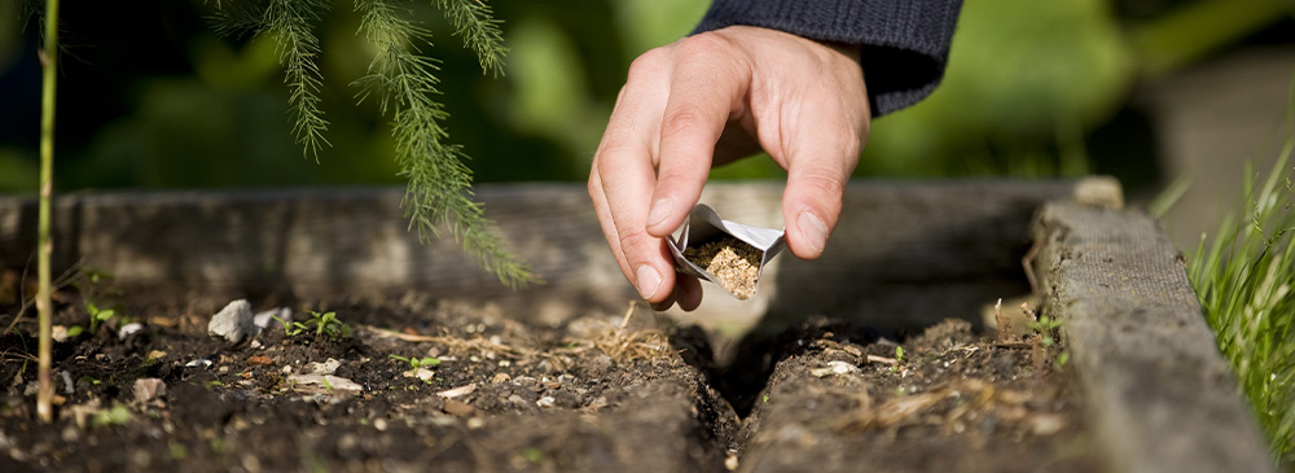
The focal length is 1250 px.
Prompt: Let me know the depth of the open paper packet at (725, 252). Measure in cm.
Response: 58.5 cm

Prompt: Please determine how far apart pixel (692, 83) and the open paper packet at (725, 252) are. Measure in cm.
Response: 8.2 cm

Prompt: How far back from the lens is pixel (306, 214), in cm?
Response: 78.1 cm

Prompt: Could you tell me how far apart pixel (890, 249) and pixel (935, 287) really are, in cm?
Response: 3.8 cm

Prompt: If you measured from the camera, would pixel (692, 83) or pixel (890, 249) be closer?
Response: pixel (692, 83)

